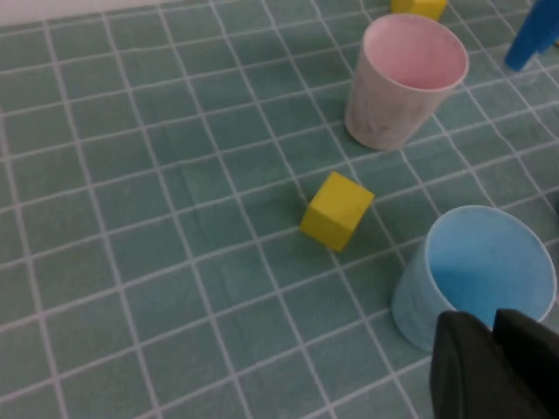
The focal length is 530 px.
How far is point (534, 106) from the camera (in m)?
0.500
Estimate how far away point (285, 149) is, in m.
0.423
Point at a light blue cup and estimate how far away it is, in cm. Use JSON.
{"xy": [480, 262], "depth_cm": 33.9}
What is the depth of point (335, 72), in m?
0.479
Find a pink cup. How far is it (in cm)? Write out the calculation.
Location: (412, 63)
Edges: (392, 149), (424, 18)
Apparent size = √((424 - 392)² + (149 - 18)²) = 135 px
Actual size ≈ 10.2 cm
Distance = focal length × actual size / apparent size = 530 × 10.2 / 135 = 40.0 cm
